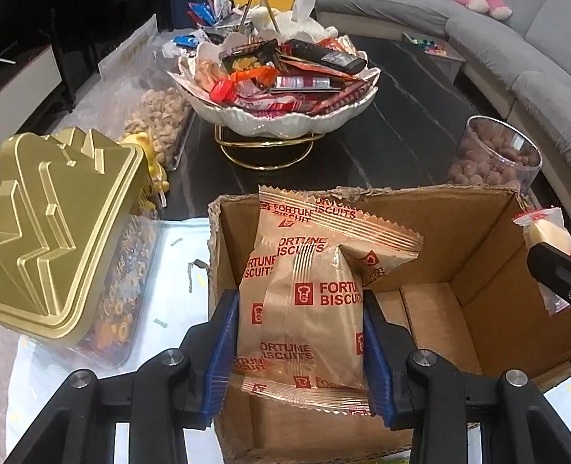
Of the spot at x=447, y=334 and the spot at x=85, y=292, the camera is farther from the spot at x=447, y=334.
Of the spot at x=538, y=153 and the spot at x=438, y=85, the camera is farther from the spot at x=438, y=85.
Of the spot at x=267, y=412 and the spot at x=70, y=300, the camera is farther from the spot at x=267, y=412.
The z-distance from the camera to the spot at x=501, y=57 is 94.7 centimetres.
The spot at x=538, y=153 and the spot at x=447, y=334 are 21.8 centimetres apart.
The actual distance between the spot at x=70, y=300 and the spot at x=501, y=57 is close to 149.9 centimetres.
